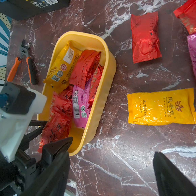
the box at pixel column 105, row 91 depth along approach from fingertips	16 cm
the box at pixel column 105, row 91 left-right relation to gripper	left
